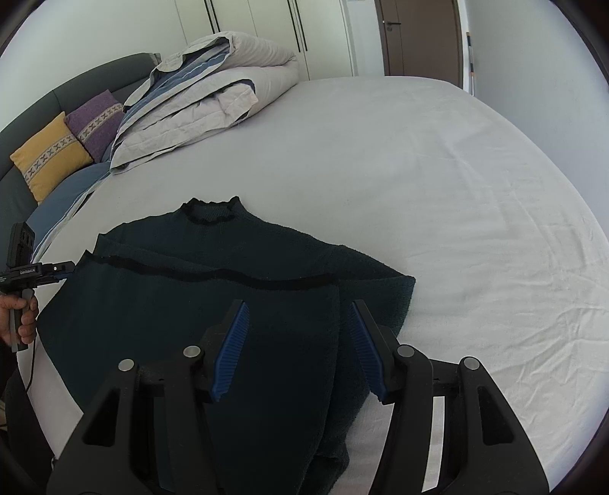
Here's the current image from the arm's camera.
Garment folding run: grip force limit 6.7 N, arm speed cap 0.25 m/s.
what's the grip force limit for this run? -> 6.7 N
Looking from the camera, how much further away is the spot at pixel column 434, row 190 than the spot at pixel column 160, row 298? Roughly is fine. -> 51 mm
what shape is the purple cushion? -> roughly square
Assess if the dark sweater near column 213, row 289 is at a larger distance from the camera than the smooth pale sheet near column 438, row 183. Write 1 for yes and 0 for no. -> 0
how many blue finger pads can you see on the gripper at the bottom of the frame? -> two
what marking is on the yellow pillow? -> It has a pale patterned band running across it.
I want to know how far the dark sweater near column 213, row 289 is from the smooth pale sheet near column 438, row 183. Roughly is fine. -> 309 mm
